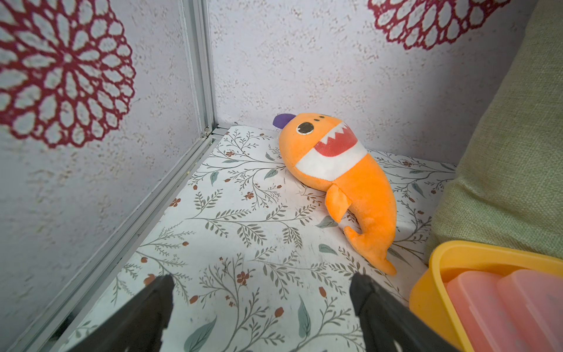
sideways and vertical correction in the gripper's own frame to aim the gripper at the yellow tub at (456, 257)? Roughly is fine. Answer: right 17 cm and down 6 cm
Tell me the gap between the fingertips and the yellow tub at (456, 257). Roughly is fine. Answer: approx. 19 cm
